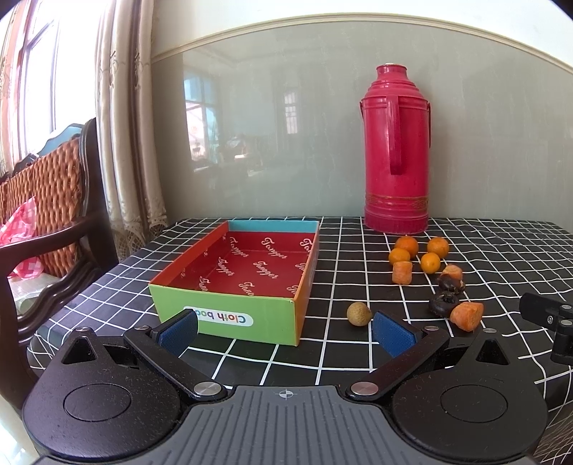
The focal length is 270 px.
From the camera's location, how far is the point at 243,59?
572 mm

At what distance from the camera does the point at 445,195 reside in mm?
585

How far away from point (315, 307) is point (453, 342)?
230mm

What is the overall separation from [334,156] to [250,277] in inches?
15.45

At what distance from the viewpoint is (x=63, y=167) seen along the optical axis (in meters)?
0.645

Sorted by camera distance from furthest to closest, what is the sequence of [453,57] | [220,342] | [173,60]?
1. [173,60]
2. [453,57]
3. [220,342]

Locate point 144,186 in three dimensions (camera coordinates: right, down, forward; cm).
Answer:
(-38.9, -16.6, 65.0)

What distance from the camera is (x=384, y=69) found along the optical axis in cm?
42.9

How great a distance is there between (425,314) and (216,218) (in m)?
0.574

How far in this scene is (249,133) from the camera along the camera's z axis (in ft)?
2.113

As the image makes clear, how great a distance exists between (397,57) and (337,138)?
272 mm

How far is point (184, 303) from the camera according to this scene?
0.832 feet

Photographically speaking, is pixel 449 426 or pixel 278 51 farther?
pixel 278 51

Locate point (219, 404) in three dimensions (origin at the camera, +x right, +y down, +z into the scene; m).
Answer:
(-0.016, 0.038, 0.055)

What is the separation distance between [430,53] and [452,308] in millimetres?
617

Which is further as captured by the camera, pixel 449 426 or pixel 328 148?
pixel 328 148

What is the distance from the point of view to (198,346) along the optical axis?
25.2 centimetres

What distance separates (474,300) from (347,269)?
191 millimetres

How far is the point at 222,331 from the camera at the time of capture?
0.259m

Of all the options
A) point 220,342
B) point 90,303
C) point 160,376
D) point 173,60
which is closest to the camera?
point 160,376

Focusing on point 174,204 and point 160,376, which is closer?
point 160,376

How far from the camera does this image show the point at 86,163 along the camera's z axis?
62.7 centimetres

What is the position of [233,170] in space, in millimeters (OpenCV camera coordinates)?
(-140, -204, 686)
